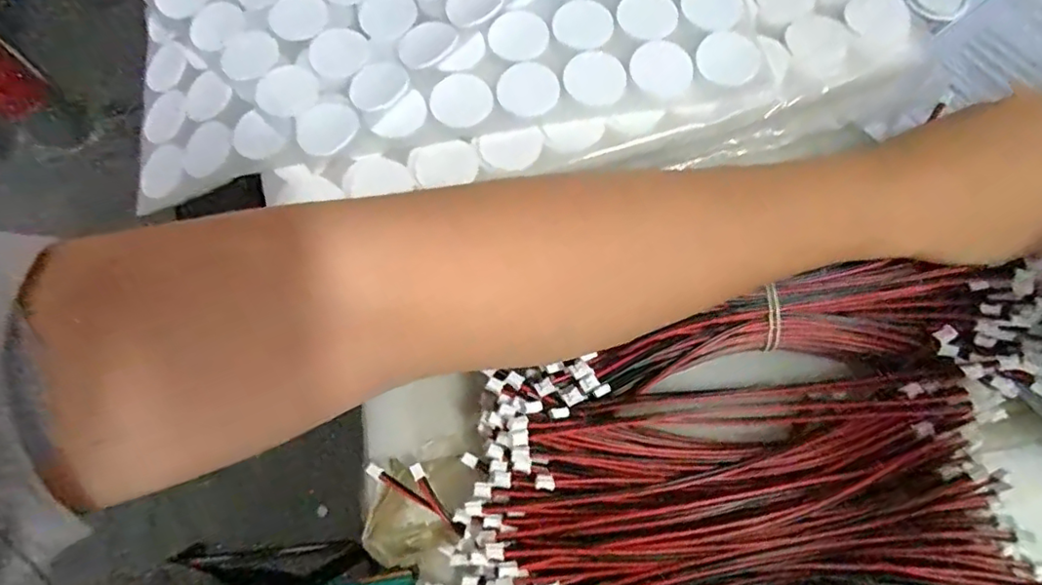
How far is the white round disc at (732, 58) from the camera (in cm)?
26.5
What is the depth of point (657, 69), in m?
0.262
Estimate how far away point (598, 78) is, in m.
0.263
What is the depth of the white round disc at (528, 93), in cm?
26.5
